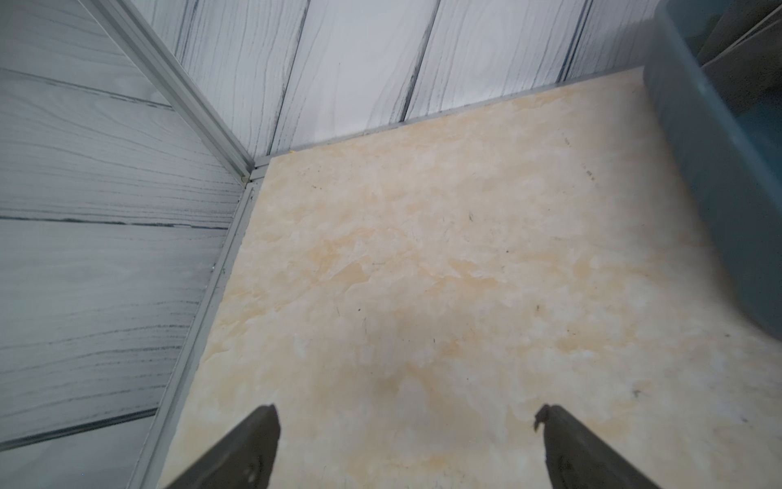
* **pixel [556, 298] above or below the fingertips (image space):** above
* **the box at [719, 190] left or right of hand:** right
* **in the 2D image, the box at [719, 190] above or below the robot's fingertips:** above
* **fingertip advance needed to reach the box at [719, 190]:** 5.0 inches
